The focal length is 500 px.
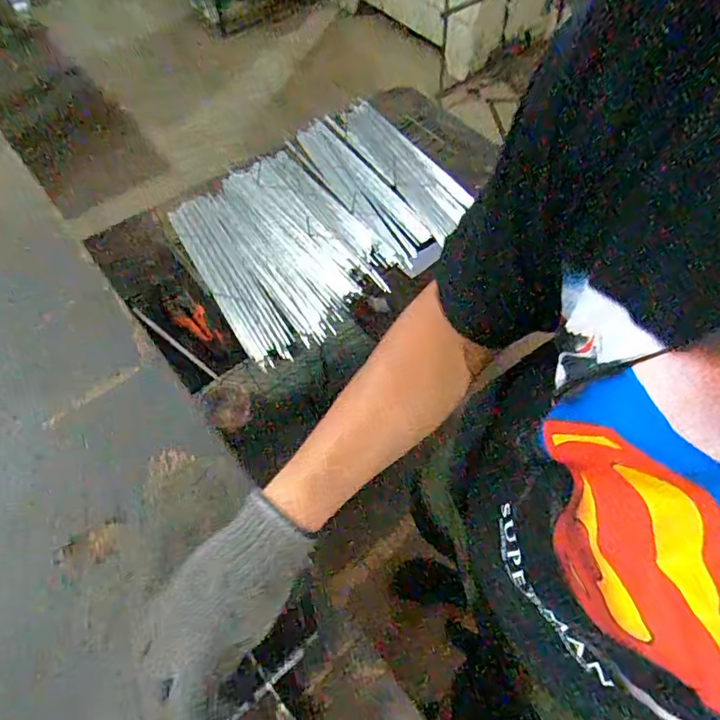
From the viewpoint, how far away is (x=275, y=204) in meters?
0.883

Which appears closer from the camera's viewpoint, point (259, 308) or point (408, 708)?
point (408, 708)

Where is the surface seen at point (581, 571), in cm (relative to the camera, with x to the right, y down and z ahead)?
(12.7, 12.1, 28.5)

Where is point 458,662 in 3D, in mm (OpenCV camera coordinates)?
(85, 261, 430)

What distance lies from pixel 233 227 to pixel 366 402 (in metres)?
0.559

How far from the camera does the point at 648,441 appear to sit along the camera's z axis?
0.699ft

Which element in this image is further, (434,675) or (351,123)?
(351,123)

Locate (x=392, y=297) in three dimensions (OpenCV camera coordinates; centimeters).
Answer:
(5.2, -10.0, 79.5)

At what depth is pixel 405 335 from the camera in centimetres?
41.6

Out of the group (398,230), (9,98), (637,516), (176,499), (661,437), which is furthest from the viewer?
(398,230)

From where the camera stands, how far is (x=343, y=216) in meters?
0.867

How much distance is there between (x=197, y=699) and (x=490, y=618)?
24.9 cm

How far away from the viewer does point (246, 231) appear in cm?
85.0

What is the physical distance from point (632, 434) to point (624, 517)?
53mm

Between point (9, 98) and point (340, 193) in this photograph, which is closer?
point (9, 98)

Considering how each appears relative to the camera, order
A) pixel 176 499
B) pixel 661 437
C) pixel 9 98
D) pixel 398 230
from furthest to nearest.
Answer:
pixel 398 230, pixel 9 98, pixel 176 499, pixel 661 437

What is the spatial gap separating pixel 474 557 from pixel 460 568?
16 mm

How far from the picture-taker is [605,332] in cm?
22.1

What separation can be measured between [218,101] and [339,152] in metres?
0.228

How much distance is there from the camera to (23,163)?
0.725m

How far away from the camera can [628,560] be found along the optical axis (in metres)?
0.249

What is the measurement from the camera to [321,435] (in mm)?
415

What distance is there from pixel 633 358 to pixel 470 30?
2065 millimetres
